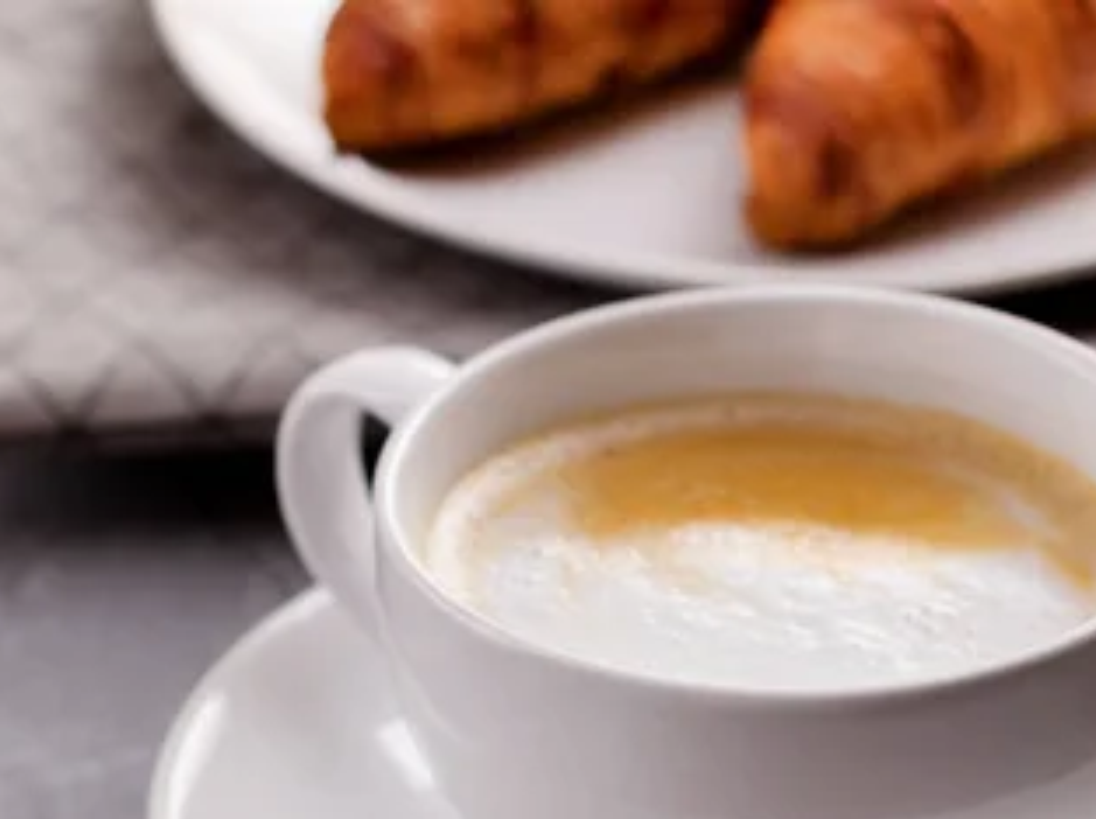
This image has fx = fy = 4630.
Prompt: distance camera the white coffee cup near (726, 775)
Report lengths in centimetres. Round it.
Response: 52

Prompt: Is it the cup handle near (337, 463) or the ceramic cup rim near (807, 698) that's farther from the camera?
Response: cup handle

